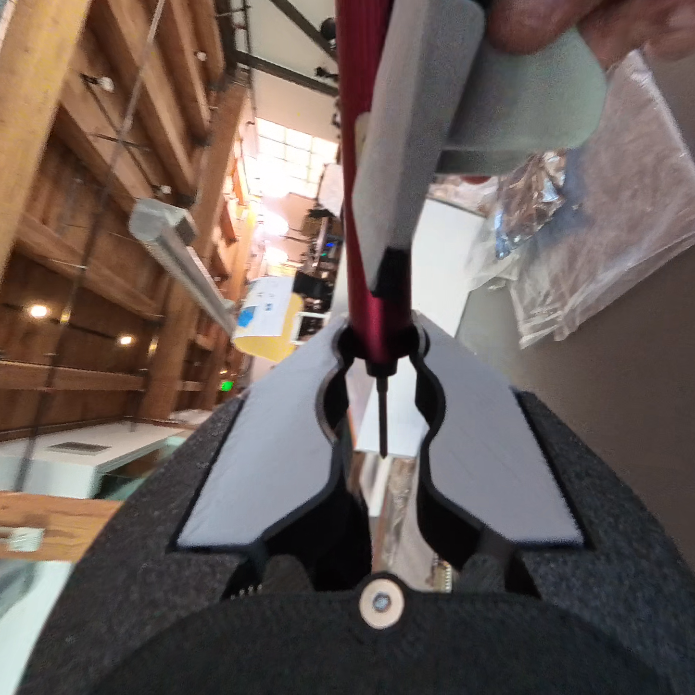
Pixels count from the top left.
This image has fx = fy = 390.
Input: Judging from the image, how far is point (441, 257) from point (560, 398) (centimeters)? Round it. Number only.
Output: 24
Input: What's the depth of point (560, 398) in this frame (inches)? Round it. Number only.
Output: 11
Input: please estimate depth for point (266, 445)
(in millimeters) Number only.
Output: 82
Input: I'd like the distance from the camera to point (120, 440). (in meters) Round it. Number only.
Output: 5.29
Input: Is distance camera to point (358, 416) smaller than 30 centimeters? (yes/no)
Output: no
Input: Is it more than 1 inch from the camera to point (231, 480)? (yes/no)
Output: yes
